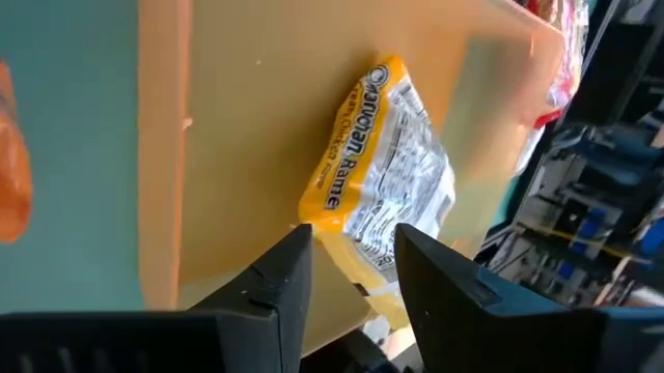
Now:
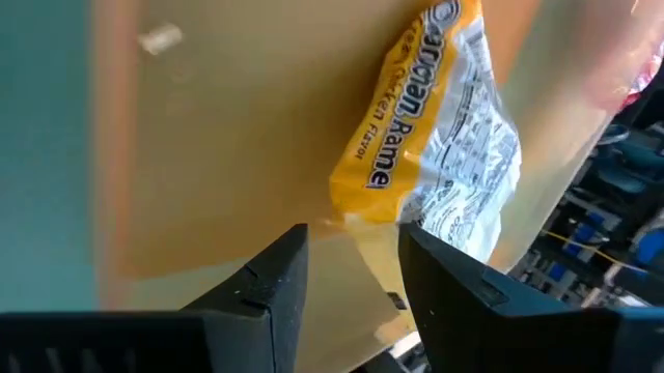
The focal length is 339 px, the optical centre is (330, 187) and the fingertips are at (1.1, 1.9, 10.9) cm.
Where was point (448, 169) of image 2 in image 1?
[383, 191]
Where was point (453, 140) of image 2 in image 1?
[387, 169]
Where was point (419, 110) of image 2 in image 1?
[361, 150]
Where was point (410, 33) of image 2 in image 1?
[354, 93]
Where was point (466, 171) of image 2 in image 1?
[398, 191]
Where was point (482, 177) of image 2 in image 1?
[412, 194]
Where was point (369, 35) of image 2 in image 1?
[323, 98]
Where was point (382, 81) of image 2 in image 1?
[335, 130]
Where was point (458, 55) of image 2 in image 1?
[389, 106]
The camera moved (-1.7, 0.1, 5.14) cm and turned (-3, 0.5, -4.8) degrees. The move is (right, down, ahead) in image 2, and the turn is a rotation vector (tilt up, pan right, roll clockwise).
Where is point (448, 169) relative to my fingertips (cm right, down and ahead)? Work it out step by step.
In image 1: (383, 191)
Lens distortion: small
Without the rotation = (383, 191) rotated by (3, -0.5, 4.8) degrees = (380, 178)
Disparity in x = 380 - 448 = -68 px
Pixels from centre = 380 - 330 = 50 px
Depth = (focal length * move right - pixels from centre * move ahead) / disparity = (339 * (-1.7) - 50 * 5.14) / (-68) = (-576.3 - 257) / (-68) = -833.3 / (-68) = 12.3 cm
Right of the camera = (x - centre x) * depth / focal length = (448 - 330) * 12.3 / 339 = 4.3 cm
Down from the camera = (y - centre y) * depth / focal length = (169 - 187) * 12.3 / 339 = -0.7 cm
Offset = (right, down, depth) - fingertips = (4.3, -0.7, 12.3) - (1.1, 1.9, 10.9) = (3.2, -2.6, 1.4) cm
Between the fingers? no
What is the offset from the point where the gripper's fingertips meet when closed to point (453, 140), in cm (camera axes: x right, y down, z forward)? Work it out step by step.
In image 1: (387, 169)
Lens distortion: small
Without the rotation = (387, 169) rotated by (3, -0.5, 4.8) degrees = (386, 156)
Disparity in x = 386 - 453 = -67 px
Pixels from centre = 386 - 330 = 56 px
Depth = (focal length * move right - pixels from centre * move ahead) / disparity = (339 * (-1.7) - 56 * 5.14) / (-67) = (-576.3 - 287.84) / (-67) = -864.14 / (-67) = 12.9 cm
Right of the camera = (x - centre x) * depth / focal length = (453 - 330) * 12.9 / 339 = 4.7 cm
Down from the camera = (y - centre y) * depth / focal length = (140 - 187) * 12.9 / 339 = -1.8 cm
Offset = (right, down, depth) - fingertips = (4.7, -1.8, 12.9) - (1.1, 1.9, 10.9) = (3.6, -3.7, 2.0) cm
Between the fingers? no
